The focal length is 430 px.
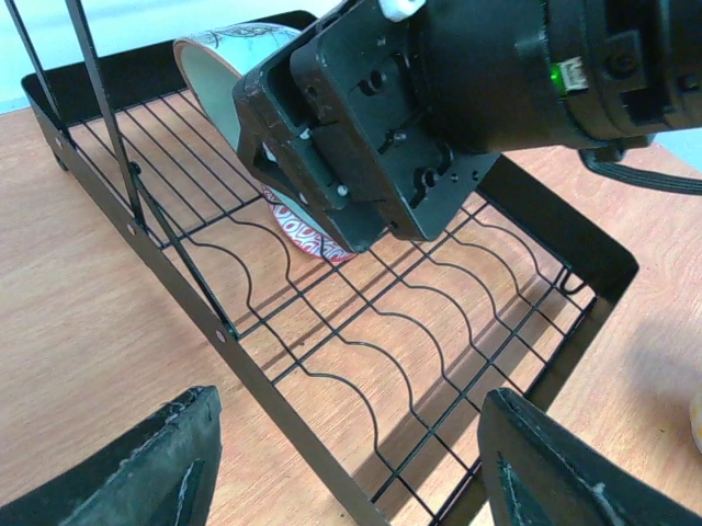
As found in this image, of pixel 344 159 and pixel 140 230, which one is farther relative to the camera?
pixel 140 230

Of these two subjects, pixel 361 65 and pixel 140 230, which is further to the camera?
pixel 140 230

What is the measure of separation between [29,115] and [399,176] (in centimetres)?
40.8

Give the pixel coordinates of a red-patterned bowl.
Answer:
(310, 236)

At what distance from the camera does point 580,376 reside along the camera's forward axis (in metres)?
0.346

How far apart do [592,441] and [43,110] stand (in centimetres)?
46.7

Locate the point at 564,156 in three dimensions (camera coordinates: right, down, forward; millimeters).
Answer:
(262, -125, 515)

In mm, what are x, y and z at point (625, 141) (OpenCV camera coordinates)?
(73, -31, 112)

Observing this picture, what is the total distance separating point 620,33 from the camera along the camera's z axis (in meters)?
0.080

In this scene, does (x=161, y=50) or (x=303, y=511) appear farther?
(x=161, y=50)

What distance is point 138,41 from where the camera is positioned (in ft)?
1.376

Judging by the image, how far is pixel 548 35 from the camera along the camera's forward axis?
0.088 m

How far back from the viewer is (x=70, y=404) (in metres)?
0.258

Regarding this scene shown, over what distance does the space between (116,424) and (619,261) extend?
384mm

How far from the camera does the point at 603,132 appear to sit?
0.098 metres

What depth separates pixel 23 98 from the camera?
1.281 ft

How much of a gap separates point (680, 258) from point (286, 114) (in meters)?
0.503

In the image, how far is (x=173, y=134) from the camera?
0.393 m
